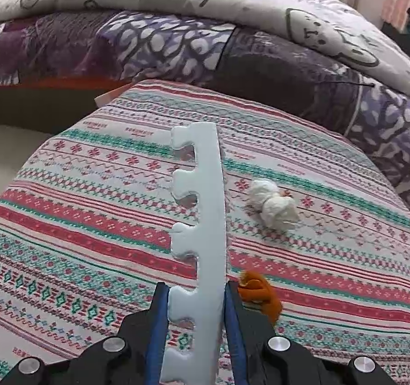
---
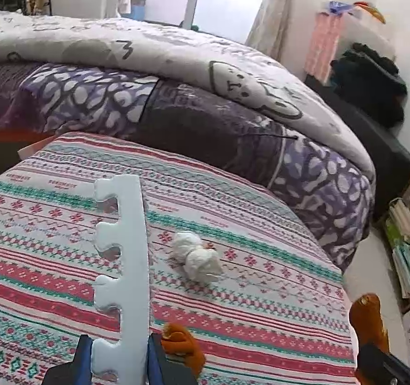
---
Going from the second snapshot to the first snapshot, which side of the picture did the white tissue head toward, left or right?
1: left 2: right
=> 2
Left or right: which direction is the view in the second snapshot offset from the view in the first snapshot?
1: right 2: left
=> 1
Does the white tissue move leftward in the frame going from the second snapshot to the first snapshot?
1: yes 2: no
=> 2
